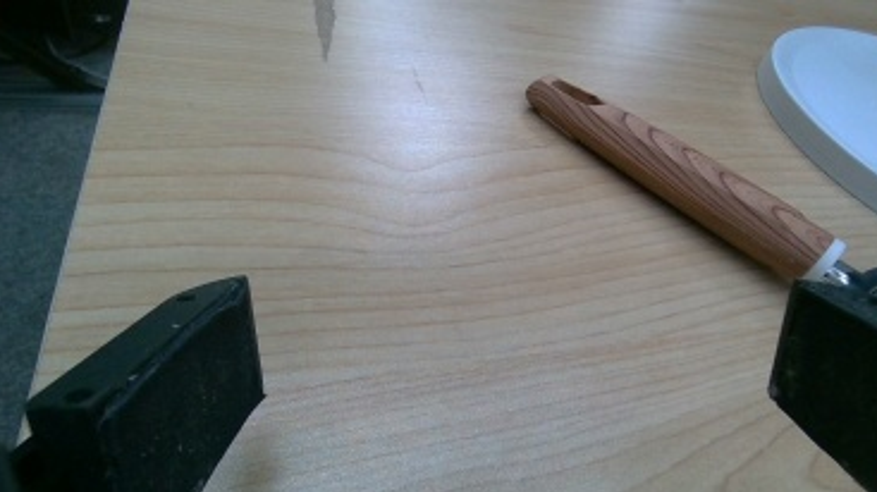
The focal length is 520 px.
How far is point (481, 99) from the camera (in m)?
0.207
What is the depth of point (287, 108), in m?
0.179
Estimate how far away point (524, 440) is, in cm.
12.2
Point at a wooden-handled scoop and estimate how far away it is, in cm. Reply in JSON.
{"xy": [765, 228], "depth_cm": 16.5}
